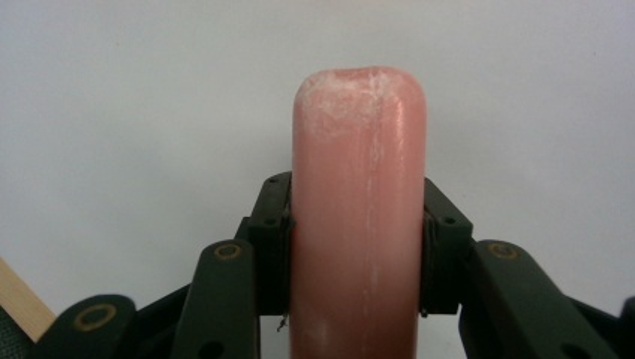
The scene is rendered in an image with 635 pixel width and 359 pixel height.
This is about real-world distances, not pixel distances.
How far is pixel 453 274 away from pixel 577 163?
0.137 meters

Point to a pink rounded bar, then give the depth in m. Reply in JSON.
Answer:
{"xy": [357, 210], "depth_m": 0.071}

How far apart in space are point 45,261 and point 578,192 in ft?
0.919

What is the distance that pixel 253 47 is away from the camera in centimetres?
18.3

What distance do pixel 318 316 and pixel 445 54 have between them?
15.7 cm

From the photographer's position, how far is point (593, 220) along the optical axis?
0.160m

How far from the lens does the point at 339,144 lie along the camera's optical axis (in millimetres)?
71

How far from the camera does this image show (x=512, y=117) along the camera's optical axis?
0.169 m

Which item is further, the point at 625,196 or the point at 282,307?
the point at 625,196

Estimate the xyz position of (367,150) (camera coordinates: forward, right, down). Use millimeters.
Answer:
(70, 11, -6)

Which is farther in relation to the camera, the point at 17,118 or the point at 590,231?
the point at 17,118

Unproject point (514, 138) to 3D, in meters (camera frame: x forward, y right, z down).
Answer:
(0.168, 0.102, -0.021)

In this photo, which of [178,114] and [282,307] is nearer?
[282,307]

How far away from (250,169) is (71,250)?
10.6 cm

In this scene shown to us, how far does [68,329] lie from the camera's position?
0.052 metres

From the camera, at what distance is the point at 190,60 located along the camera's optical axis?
184 millimetres

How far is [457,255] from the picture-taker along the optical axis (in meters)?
0.075

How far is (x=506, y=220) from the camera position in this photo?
6.40 inches
